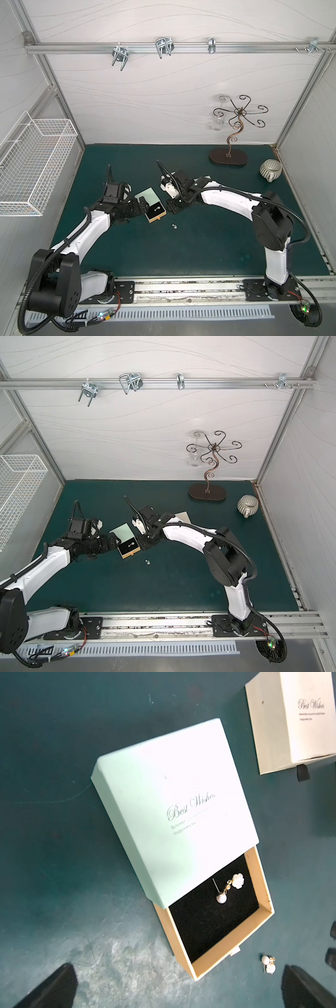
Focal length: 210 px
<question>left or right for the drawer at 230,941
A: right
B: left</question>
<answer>A</answer>
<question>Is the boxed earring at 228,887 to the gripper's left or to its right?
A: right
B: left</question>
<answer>A</answer>
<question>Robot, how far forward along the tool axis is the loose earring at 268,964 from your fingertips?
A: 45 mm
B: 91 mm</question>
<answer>B</answer>
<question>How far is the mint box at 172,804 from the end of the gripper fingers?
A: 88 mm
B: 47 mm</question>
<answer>A</answer>
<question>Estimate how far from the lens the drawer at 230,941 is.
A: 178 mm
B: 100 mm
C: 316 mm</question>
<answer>A</answer>
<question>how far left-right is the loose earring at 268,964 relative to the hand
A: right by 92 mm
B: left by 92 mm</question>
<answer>A</answer>
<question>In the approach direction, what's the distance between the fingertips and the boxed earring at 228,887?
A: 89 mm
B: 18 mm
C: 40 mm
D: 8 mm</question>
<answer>A</answer>
